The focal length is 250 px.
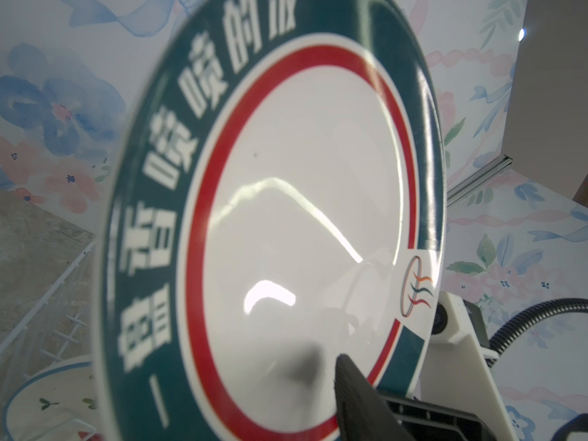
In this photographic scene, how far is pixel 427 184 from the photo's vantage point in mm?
155

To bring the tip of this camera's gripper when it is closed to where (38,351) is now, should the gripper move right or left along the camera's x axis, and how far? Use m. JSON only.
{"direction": "left", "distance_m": 0.288}

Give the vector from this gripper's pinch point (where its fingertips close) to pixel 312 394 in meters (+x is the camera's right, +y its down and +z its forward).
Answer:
(0.016, 0.012, 0.006)

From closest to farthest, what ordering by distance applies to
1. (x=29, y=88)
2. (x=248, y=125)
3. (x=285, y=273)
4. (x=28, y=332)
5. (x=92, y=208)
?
(x=248, y=125), (x=285, y=273), (x=28, y=332), (x=29, y=88), (x=92, y=208)

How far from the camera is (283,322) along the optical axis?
85 millimetres

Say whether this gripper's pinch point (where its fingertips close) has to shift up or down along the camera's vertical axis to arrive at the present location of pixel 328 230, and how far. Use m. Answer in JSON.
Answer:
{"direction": "up", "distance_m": 0.049}

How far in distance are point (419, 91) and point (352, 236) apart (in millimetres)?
78

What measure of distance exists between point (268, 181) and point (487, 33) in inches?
28.99

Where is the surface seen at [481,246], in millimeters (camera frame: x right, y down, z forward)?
(549, 73, 777)

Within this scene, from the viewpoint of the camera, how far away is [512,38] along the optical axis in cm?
60.3

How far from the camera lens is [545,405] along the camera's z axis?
0.57 metres

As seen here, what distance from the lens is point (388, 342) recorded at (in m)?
0.14

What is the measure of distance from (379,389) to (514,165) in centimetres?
99.6

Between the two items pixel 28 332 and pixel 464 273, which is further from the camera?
pixel 464 273

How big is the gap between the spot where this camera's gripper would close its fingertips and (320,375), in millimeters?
23

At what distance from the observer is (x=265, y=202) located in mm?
72

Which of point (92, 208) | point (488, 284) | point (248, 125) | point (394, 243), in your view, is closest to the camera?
point (248, 125)

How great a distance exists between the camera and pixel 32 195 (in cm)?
35.9

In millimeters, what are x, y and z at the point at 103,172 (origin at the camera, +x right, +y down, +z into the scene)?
(-320, -76, 390)

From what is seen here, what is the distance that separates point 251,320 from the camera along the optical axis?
74mm

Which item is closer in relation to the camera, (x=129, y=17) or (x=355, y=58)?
(x=355, y=58)

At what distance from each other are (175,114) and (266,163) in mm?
29

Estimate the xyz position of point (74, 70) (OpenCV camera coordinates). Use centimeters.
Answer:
(-29.1, -18.5, 30.6)

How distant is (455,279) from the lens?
2.502 ft

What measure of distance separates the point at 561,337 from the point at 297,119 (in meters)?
0.86

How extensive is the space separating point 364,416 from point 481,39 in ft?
2.46

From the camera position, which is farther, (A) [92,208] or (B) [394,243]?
(A) [92,208]
